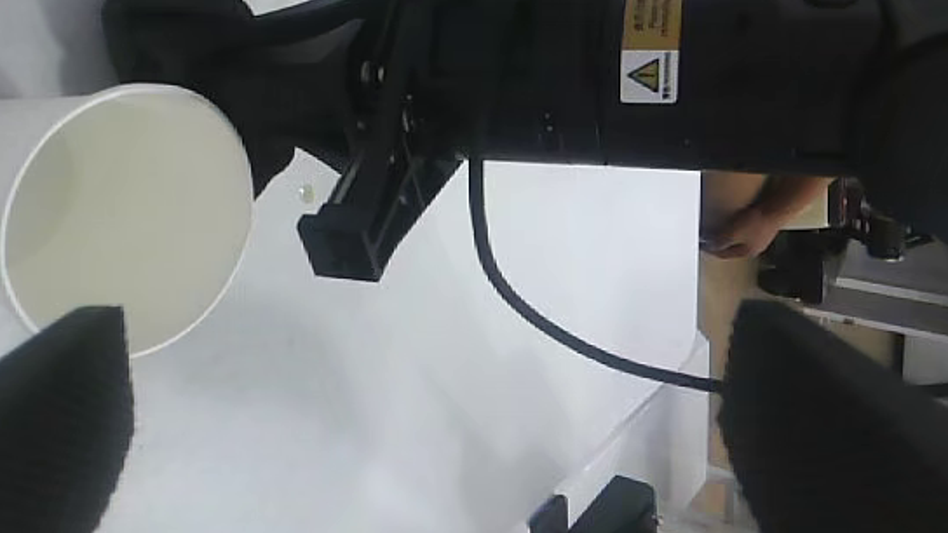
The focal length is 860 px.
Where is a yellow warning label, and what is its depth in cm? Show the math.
Position in the image: (652, 44)
Endpoints: (623, 40), (678, 44)
Span in pixels = sqrt((678 - 623)^2 + (44 - 40)^2) = 55 px
Actual span: about 1.4 cm
Depth = focal length * actual span / span in pixels = 860 * 1.4 / 55 = 21.9 cm
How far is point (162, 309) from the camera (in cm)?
24.0
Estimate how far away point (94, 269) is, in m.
0.261
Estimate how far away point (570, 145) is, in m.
0.232
